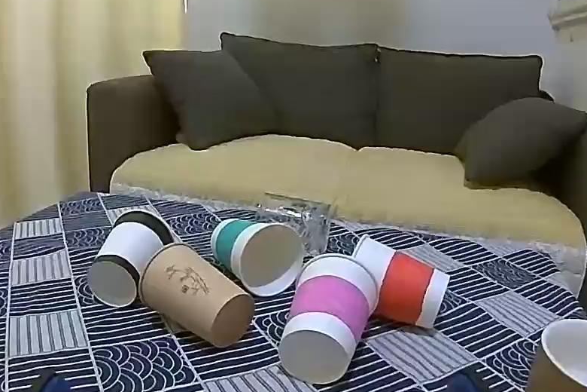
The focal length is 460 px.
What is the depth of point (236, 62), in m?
1.40
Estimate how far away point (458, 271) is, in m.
0.53
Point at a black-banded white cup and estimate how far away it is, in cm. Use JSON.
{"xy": [137, 240], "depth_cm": 44.9}
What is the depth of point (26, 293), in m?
0.46
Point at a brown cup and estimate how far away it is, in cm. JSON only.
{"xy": [183, 287], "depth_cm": 37.9}
